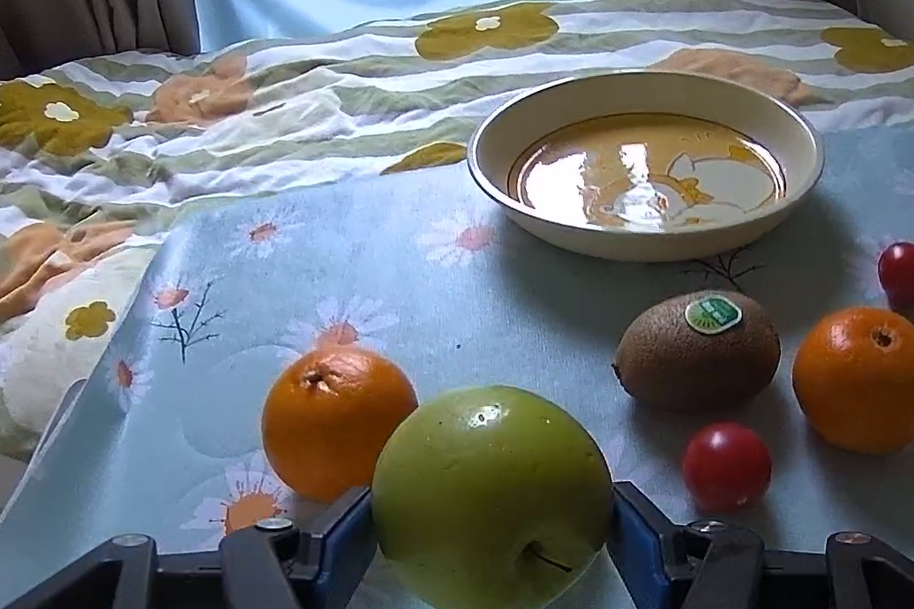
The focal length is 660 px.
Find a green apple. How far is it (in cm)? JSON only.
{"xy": [490, 488], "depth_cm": 12.3}
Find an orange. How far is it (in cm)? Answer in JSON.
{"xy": [863, 369], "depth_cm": 20.5}
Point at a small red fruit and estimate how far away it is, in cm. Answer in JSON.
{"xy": [725, 464], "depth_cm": 20.9}
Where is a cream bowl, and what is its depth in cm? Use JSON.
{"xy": [765, 122], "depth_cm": 37.1}
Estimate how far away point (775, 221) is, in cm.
29.2
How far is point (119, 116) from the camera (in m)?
1.12
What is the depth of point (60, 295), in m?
0.72
